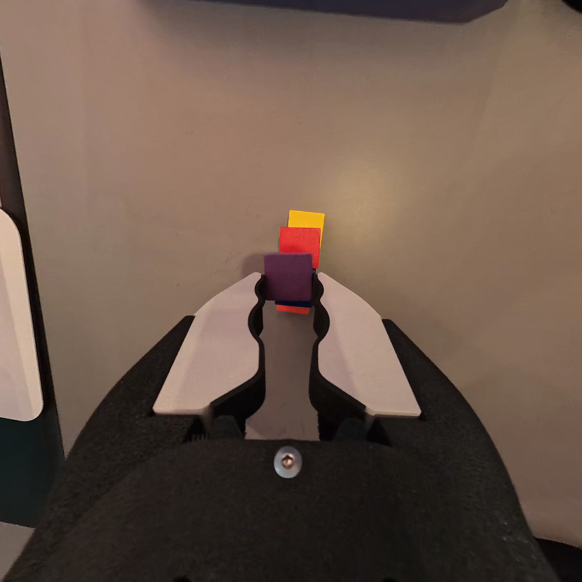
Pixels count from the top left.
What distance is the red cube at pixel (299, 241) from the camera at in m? 0.152 m
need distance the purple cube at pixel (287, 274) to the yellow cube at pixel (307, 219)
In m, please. 0.063 m
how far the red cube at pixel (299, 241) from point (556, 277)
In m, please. 0.202 m
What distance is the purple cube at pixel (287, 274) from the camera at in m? 0.126 m
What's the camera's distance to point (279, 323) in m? 0.218 m
